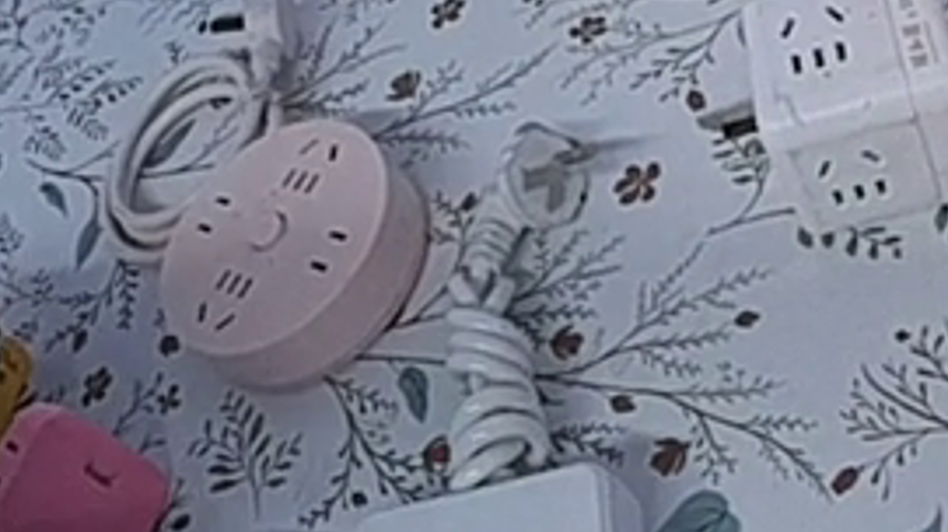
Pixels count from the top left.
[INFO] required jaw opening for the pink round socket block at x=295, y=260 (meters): 0.093
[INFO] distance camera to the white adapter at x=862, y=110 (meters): 0.295
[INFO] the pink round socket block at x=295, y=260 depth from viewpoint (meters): 0.412
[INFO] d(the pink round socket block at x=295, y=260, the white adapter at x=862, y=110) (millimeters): 201
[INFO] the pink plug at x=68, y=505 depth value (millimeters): 392
